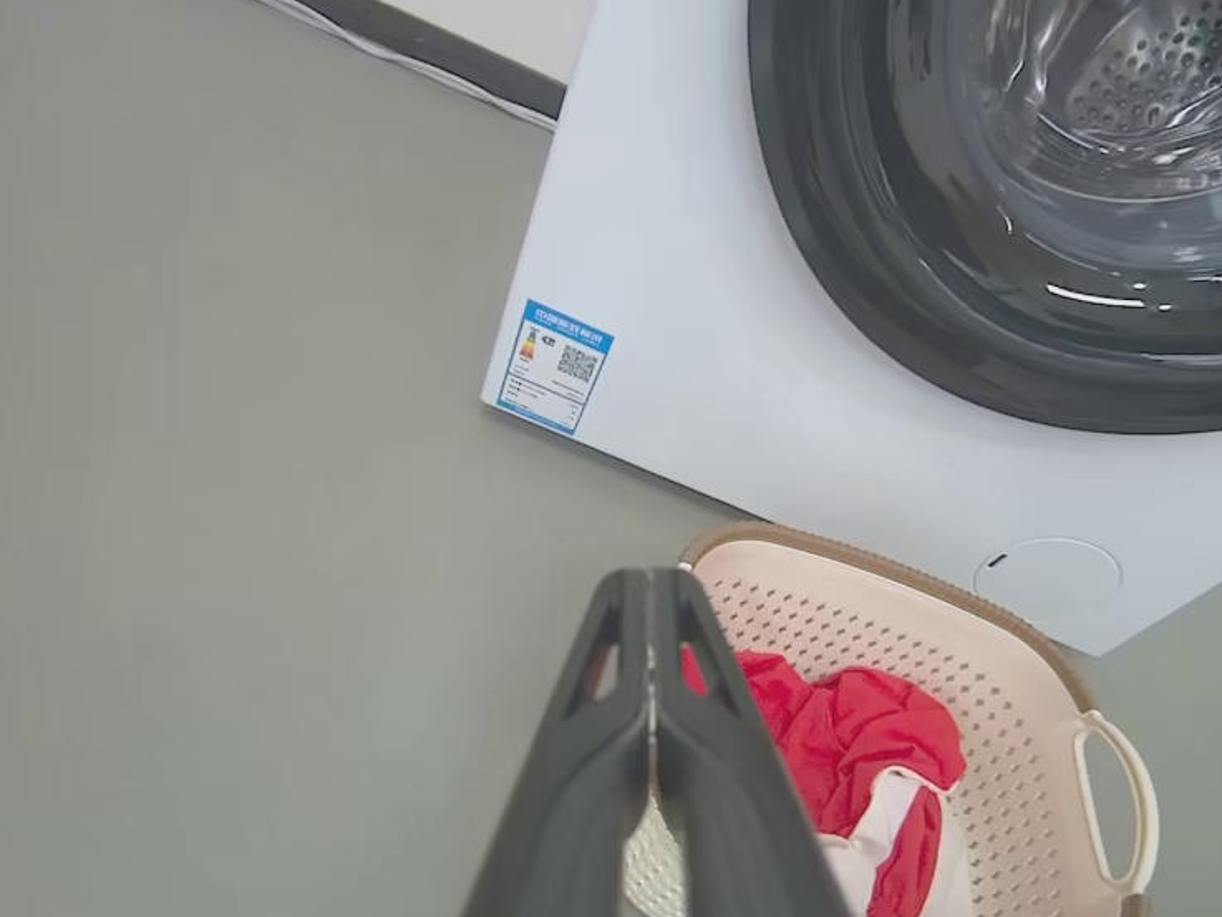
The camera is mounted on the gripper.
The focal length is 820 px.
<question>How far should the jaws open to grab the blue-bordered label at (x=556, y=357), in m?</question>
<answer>I'd put it at 0.077 m.</answer>
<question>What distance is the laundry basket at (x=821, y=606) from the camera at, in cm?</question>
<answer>It's 60.6 cm away.</answer>
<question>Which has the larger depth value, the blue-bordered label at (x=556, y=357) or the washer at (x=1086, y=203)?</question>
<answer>The blue-bordered label is deeper.</answer>
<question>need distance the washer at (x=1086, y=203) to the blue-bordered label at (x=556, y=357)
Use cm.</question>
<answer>It's about 41.4 cm.</answer>
